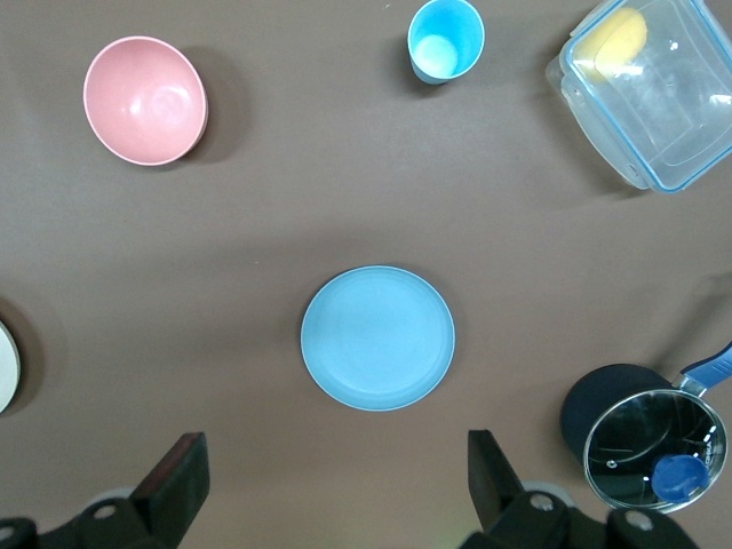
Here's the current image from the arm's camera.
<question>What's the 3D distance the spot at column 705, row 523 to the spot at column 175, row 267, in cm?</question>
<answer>~83.8cm</answer>
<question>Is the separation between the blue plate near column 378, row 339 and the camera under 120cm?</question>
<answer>yes</answer>
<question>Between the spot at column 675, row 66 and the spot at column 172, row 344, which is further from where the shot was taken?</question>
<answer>the spot at column 172, row 344</answer>
